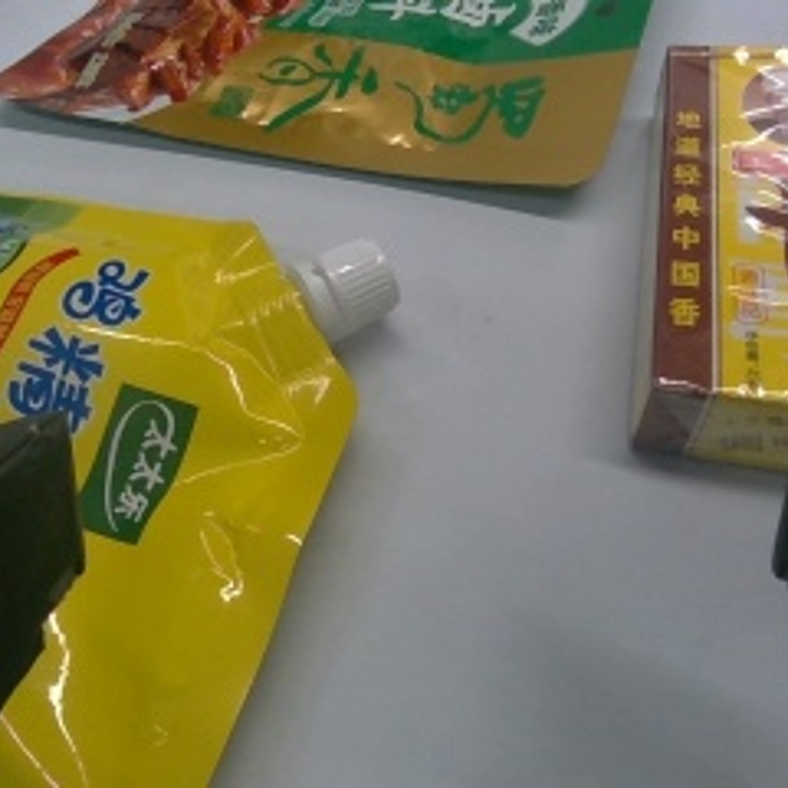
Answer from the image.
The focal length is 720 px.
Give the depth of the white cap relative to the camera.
17 cm
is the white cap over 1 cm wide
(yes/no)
Yes
